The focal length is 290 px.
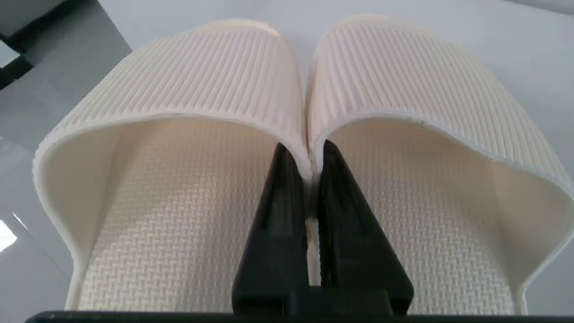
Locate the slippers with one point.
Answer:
(206,99)

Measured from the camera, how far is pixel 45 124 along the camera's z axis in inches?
50.24
